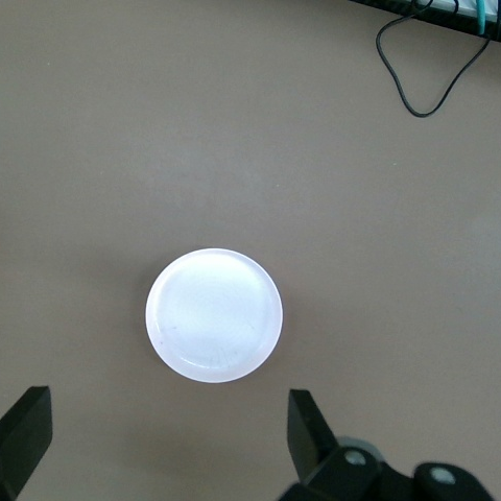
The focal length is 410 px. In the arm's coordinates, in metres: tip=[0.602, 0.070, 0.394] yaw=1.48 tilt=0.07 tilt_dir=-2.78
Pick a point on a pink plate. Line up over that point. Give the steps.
Pink plate: pixel (213, 312)
Going straight down, the gripper lands at: (197, 280)
Offset right in the image ≈ 0.021 m
Offset up in the image ≈ -0.045 m
Image right, in the arm's axes = (cos(yaw), sin(yaw)) = (cos(1.48), sin(1.48)) = (0.091, 0.996)
Image up, in the arm's axes = (-sin(yaw), cos(yaw)) = (-0.996, 0.091)
Move = offset right · image right + offset up · image up = 0.021 · (0.091, 0.996) + (-0.045) · (-0.996, 0.091) = (0.047, 0.017) m
Goal = tip + move = (0.602, 0.070) + (0.047, 0.017) = (0.649, 0.087) m
Length of the move = √(0.047² + 0.017²) = 0.050 m
Lined up before moving (within 0.02 m)? 0.050 ≥ 0.02, so no
